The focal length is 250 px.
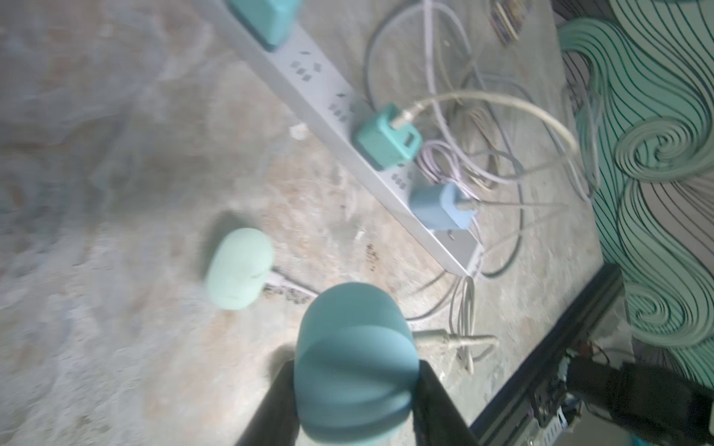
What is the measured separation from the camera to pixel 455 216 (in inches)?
8.97

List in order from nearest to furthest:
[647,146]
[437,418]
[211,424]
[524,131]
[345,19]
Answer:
[437,418], [211,424], [345,19], [524,131], [647,146]

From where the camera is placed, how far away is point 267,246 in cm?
20.2

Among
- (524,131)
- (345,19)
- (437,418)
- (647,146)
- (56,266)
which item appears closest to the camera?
(437,418)

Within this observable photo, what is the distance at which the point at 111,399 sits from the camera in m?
0.176

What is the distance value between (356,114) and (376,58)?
98 millimetres

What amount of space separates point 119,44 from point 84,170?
90 mm

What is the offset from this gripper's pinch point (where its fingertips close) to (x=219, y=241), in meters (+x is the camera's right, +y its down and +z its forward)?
(-0.111, -0.040, 0.113)

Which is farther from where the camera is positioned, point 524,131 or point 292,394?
point 524,131

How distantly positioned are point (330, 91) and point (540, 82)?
0.425 metres

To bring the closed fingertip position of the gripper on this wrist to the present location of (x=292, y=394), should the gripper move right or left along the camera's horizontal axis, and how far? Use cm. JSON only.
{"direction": "left", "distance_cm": 1.9}

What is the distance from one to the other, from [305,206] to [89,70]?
0.175m

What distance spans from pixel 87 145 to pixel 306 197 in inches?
6.22

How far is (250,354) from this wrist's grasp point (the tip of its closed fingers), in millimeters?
160

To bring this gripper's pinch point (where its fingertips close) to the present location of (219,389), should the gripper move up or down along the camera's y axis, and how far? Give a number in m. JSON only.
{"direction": "down", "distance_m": 0.075}

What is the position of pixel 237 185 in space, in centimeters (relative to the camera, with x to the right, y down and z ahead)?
(-9.9, -3.4, 21.5)

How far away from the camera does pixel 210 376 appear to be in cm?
20.3

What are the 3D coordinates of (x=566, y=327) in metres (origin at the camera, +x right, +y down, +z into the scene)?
(0.380, 0.166, 0.444)

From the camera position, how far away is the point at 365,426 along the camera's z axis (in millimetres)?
81

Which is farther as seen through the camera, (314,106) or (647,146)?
(647,146)

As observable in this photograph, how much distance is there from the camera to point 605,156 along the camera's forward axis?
0.521 metres

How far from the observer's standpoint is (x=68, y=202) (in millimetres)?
168

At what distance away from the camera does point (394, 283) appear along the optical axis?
11.26 inches

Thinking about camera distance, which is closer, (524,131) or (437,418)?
(437,418)

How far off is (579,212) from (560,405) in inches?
12.83

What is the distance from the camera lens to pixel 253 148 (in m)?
0.221

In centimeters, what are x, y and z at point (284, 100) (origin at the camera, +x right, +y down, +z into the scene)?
(-6.3, -11.0, 23.1)
